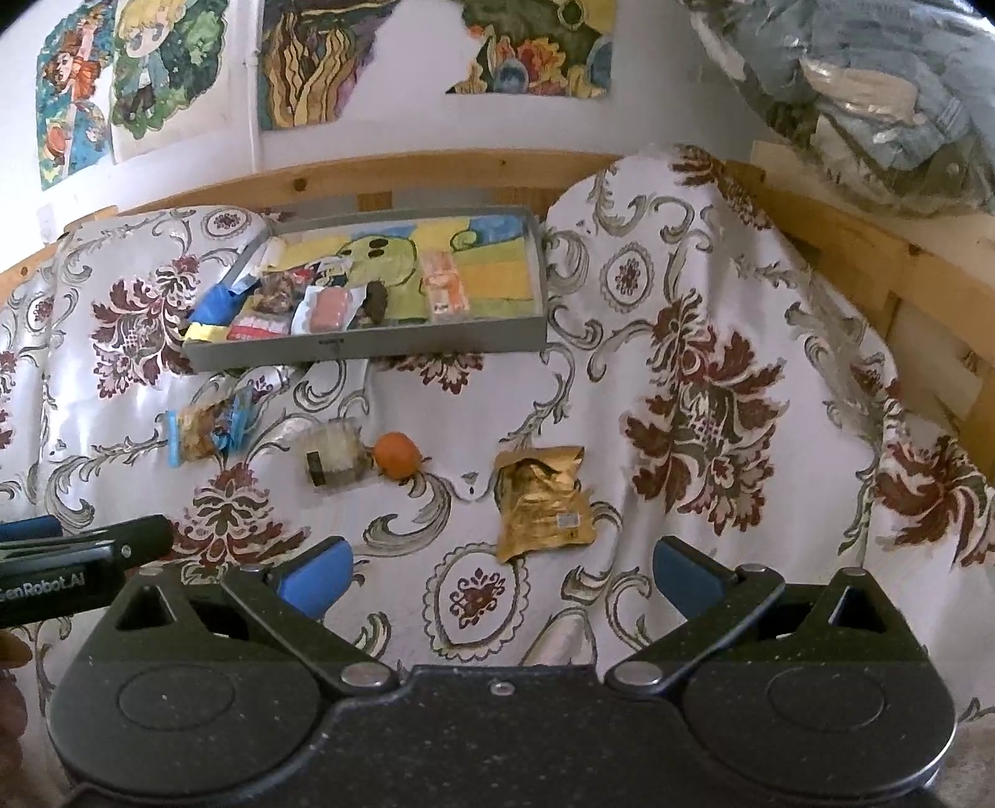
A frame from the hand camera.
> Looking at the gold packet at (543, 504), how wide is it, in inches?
roughly 2.3 in
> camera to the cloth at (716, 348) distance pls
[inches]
Its depth is about 12.0 in.
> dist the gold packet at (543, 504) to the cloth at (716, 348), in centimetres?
Estimated: 16.5 cm.
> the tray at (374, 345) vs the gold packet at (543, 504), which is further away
Looks like the tray.
